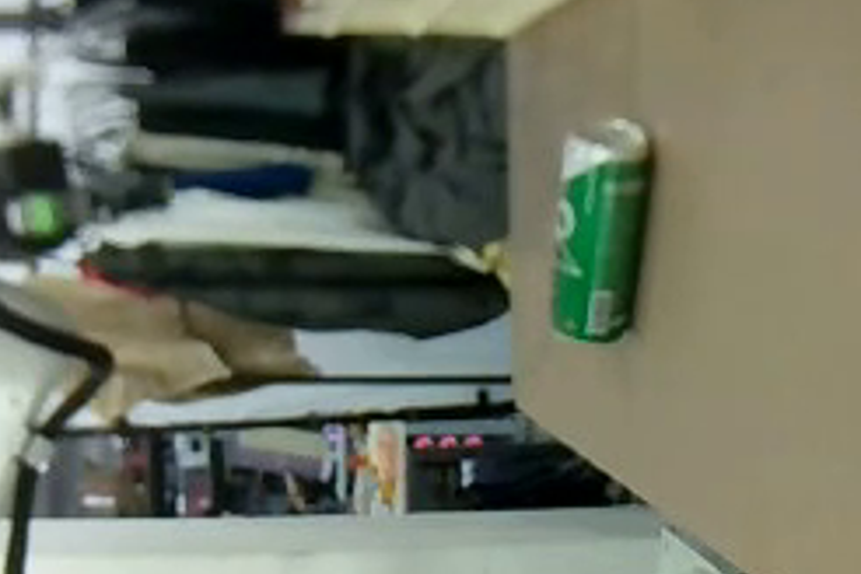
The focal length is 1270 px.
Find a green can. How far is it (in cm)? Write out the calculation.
Location: (603, 159)
Endpoints: (589, 342), (611, 119)
Size in the image = sqrt((611 - 589)**2 + (342 - 119)**2) = 224 px
Physical size ~ 14.4 cm
Distance from the camera = focal length * physical size / size in the image = 1270 * 14.4 / 224 = 81.6 cm
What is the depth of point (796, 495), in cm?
56.9
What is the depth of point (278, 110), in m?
2.09
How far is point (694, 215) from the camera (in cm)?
70.2
